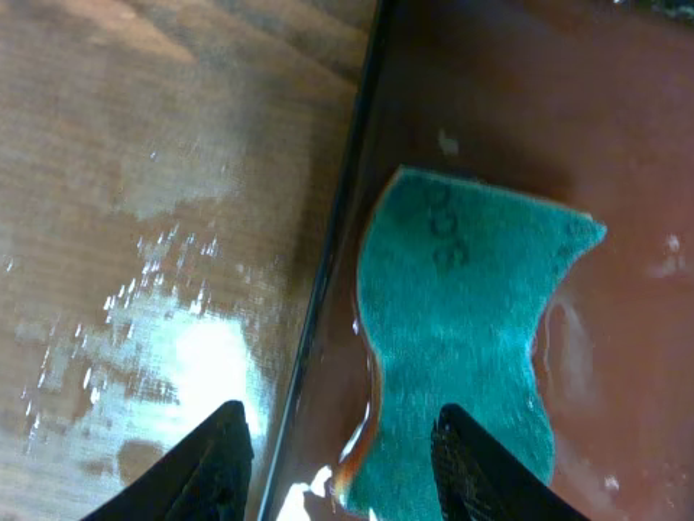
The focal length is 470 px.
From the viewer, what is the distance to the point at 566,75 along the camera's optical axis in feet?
0.554

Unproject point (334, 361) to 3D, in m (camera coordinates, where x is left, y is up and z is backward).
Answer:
(0.005, -0.038, -0.176)

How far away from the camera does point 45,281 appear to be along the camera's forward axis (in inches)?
6.42

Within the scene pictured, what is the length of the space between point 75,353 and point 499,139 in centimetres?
17.2

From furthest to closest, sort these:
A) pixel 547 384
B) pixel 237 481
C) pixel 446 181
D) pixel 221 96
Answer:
pixel 547 384 > pixel 221 96 > pixel 446 181 > pixel 237 481

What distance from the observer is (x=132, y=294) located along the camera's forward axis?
0.167 meters

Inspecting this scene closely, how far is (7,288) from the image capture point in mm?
162

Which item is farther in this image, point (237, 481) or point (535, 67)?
point (535, 67)

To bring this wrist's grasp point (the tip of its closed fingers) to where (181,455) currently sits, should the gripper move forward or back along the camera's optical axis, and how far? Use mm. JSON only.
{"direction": "back", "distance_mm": 25}

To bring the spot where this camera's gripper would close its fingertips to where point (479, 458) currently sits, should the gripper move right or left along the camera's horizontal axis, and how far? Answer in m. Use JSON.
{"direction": "right", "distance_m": 0.022}

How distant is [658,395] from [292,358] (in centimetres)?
15.1

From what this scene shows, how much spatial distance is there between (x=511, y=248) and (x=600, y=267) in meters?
0.063

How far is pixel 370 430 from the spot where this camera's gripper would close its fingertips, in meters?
0.065

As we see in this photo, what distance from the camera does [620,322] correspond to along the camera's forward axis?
18.7cm

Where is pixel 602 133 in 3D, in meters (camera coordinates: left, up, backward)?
(-0.094, 0.047, -0.174)

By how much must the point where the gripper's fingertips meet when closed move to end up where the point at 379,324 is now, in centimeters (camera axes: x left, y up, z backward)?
(-1.2, 1.4, -5.3)

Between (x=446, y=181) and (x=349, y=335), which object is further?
(x=349, y=335)

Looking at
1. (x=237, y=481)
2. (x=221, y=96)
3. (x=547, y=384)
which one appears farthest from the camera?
(x=547, y=384)

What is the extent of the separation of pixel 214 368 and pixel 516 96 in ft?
0.486

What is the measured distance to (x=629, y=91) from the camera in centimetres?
17.2

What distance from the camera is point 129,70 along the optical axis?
15.5 cm

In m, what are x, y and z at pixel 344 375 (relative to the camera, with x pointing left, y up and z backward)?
(0.001, -0.043, -0.177)

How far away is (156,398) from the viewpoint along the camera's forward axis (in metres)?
0.174

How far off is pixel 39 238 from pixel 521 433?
0.589ft

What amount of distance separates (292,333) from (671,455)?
0.555 feet

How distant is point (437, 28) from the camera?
162mm

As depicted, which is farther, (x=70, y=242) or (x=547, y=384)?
(x=547, y=384)
